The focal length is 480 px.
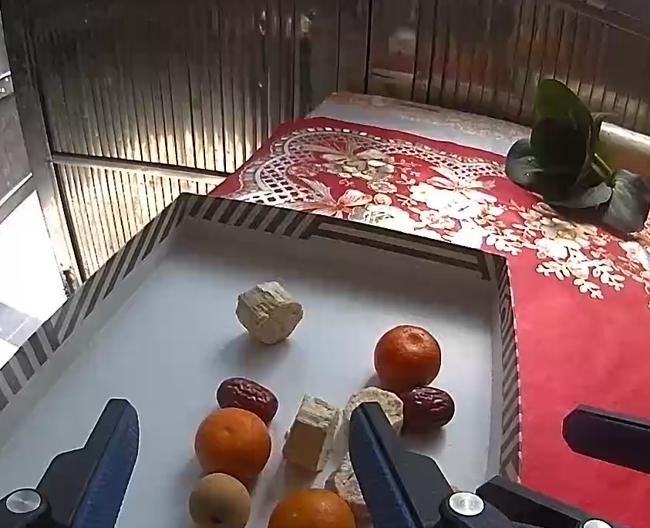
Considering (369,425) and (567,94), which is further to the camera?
(567,94)

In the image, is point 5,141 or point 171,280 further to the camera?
point 5,141

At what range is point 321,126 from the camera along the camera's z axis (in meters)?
0.552

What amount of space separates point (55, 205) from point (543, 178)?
1123 millimetres

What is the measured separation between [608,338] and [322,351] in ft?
0.663

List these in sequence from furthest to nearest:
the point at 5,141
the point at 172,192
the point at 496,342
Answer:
the point at 5,141, the point at 172,192, the point at 496,342

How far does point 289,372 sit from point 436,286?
0.116 m

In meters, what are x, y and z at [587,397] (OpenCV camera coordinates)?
(0.157, 0.073, 0.242)

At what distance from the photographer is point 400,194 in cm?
41.7

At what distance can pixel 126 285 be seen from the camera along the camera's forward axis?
26.8cm

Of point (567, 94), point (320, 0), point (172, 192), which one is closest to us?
point (567, 94)

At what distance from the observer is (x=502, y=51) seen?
645 mm

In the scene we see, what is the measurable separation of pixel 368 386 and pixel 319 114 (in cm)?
44.1

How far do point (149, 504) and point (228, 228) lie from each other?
19.7cm

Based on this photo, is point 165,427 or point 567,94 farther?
point 567,94

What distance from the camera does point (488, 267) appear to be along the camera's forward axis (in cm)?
29.2

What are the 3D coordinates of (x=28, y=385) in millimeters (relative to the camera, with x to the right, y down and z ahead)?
(-141, 58, 191)

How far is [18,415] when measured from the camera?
0.184 m

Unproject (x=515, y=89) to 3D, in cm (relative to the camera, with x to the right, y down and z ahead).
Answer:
(30.7, -27.4, 67.1)

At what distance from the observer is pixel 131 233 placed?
3.539 feet

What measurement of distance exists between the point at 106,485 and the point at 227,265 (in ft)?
0.762

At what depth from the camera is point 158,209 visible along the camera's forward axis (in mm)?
1013

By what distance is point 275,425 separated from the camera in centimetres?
21.1
